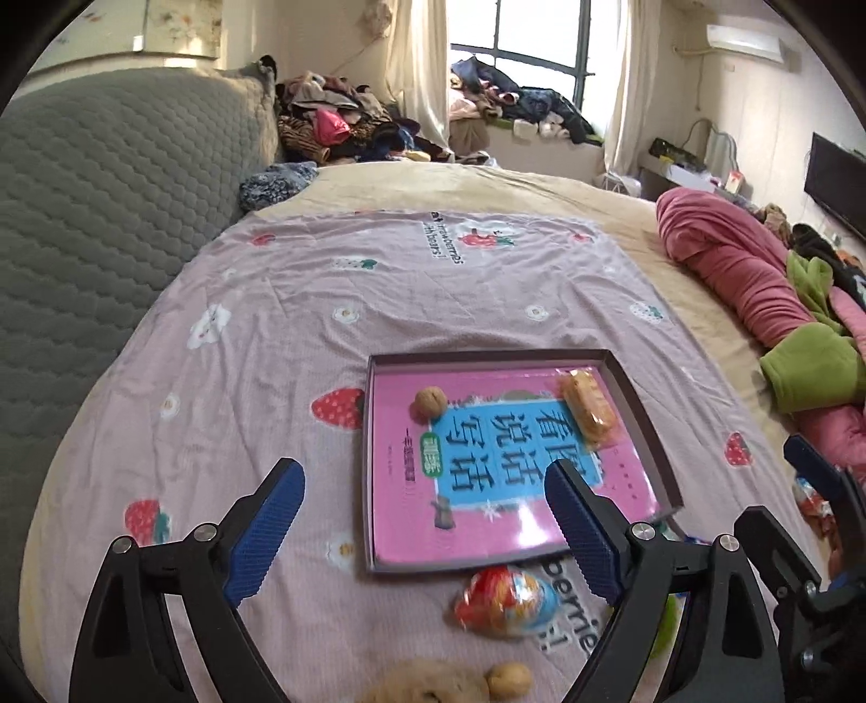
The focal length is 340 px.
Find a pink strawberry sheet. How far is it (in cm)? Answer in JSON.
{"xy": [379, 303], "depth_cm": 46.0}
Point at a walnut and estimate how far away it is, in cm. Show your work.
Position in the image: (431, 403)
Opposite edges: (416, 410), (445, 396)
Size in the image = sqrt((445 - 416)**2 + (410 - 396)**2) = 32 px
True size ~ 3.3 cm
Distance = focal length * true size / size in the image = 340 * 3.3 / 32 = 35.1 cm
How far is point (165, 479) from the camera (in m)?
0.25
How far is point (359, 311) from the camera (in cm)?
44.5
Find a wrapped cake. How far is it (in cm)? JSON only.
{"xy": [588, 414], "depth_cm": 32.3}
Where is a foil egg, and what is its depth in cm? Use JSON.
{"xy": [506, 601], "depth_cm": 18.5}
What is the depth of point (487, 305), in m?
0.47
